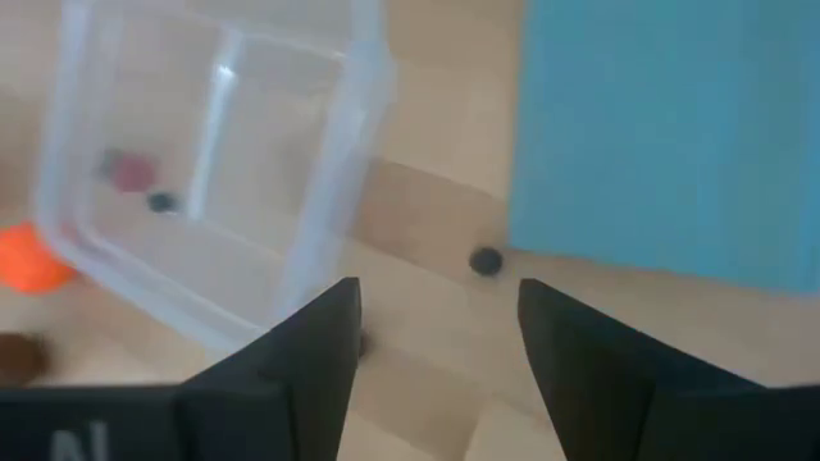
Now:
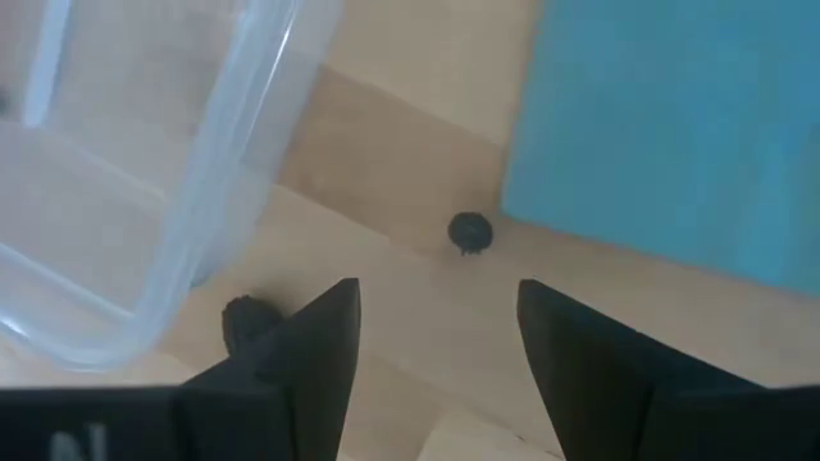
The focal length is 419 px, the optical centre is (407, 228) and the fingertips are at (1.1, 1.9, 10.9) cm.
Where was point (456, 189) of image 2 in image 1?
[473, 231]
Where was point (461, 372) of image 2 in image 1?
[493, 370]
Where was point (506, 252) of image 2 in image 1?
[514, 274]
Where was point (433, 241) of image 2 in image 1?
[460, 270]
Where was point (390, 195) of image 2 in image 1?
[426, 239]
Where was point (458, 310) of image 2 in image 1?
[483, 321]
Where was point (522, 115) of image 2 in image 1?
[514, 175]
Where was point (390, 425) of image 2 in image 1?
[444, 418]
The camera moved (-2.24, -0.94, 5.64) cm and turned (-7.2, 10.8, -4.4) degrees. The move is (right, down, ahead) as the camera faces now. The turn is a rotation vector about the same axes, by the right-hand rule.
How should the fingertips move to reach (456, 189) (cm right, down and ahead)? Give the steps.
Same point in image 1: (473, 231)
Lens distortion: small
With the camera's turn undone = (473, 231) rotated by (7.2, -10.8, 4.4) degrees = (395, 180)
Disparity in x = 395 - 456 = -61 px
Pixels from centre = 395 - 407 = -12 px
Depth = (focal length * move right - pixels from centre * move ahead) / disparity = (419 * (-2.24) - (-12) * 5.64) / (-61) = (-938.56 - (-67.68)) / (-61) = -870.88 / (-61) = 14.3 cm
Right of the camera = (x - centre x) * depth / focal length = (456 - 407) * 14.3 / 419 = 1.7 cm
Down from the camera = (y - centre y) * depth / focal length = (189 - 228) * 14.3 / 419 = -1.3 cm
From the fingertips = (right, down, depth) - fingertips = (1.7, -1.3, 14.3) - (1.1, 1.9, 10.9) = (0.6, -3.2, 3.4) cm
Between the fingers? no
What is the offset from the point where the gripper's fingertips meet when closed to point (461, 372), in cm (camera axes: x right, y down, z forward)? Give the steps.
Same point in image 1: (493, 370)
Lens distortion: small
With the camera's turn undone = (493, 370) rotated by (7.2, -10.8, 4.4) degrees = (403, 314)
Disparity in x = 403 - 461 = -58 px
Pixels from centre = 403 - 407 = -4 px
Depth = (focal length * move right - pixels from centre * move ahead) / disparity = (419 * (-2.24) - (-4) * 5.64) / (-58) = (-938.56 - (-22.56)) / (-58) = -916 / (-58) = 15.8 cm
Right of the camera = (x - centre x) * depth / focal length = (461 - 407) * 15.8 / 419 = 2.0 cm
Down from the camera = (y - centre y) * depth / focal length = (372 - 228) * 15.8 / 419 = 5.4 cm
From the fingertips = (right, down, depth) - fingertips = (2.0, 5.4, 15.8) - (1.1, 1.9, 10.9) = (0.9, 3.5, 4.9) cm
Between the fingers? no
